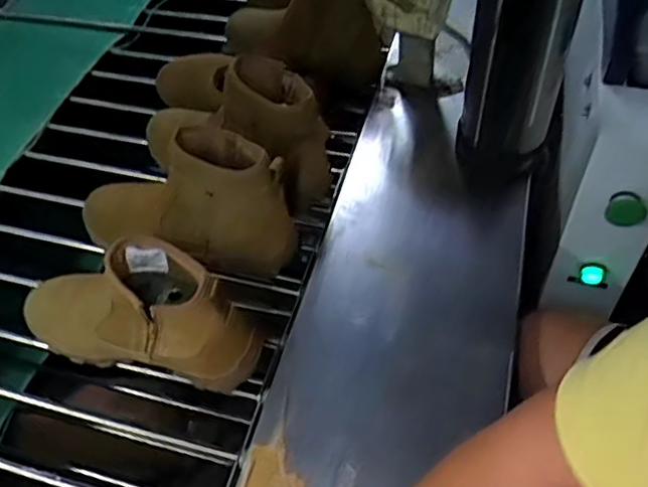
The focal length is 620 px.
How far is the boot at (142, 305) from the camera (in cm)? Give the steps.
Opposite edges: (28, 293), (264, 341)
True size ≈ 25.3 cm
Size in the image = sqrt((264 - 28)^2 + (341 - 293)^2) = 241 px
Depth = focal length * true size / size in the image = 620 * 25.3 / 241 = 65.1 cm
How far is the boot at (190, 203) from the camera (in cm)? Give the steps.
Opposite edges: (84, 202), (296, 246)
True size ≈ 26.0 cm
Size in the image = sqrt((296 - 84)^2 + (246 - 202)^2) = 217 px
Depth = focal length * true size / size in the image = 620 * 26.0 / 217 = 74.3 cm
